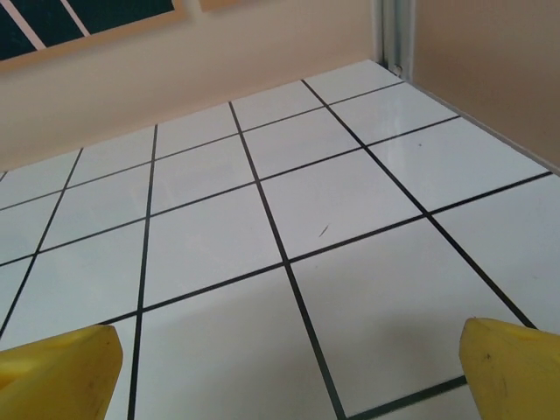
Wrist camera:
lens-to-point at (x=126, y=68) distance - 43.3 cm
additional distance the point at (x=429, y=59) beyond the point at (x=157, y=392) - 23.1 cm
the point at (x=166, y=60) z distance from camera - 43.7 cm
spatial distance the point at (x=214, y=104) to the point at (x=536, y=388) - 46.8 cm
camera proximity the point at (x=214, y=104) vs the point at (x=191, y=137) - the point at (x=191, y=137)
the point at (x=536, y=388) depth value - 6.6 cm
